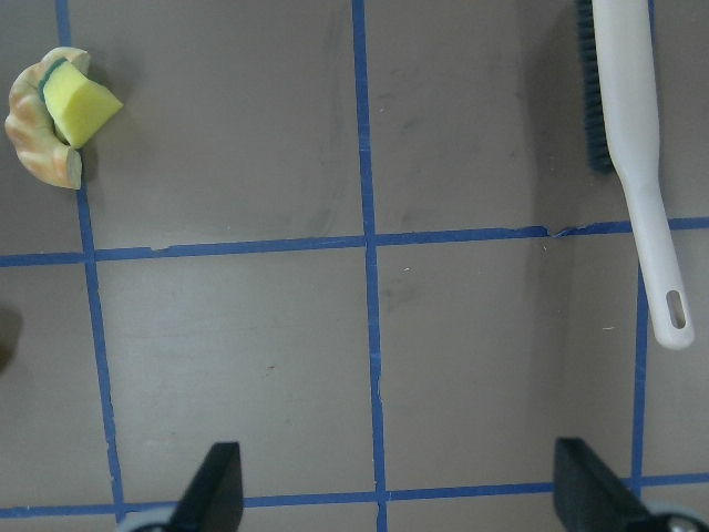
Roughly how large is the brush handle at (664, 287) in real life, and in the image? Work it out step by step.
Actual size: about 12.2 cm
Opposite edges: (642, 183), (677, 348)
Size in pixels = sqrt((677 - 642)^2 + (348 - 183)^2) = 169 px
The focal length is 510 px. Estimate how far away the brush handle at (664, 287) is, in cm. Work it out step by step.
Distance = focal length * actual size / size in pixels = 510 * 12.2 / 169 = 36.8 cm
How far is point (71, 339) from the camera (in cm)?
45.8
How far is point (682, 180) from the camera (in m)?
0.437
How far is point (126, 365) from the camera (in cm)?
46.1
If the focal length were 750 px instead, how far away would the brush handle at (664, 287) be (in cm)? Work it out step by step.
Distance = focal length * actual size / size in pixels = 750 * 12.2 / 169 = 54.1 cm
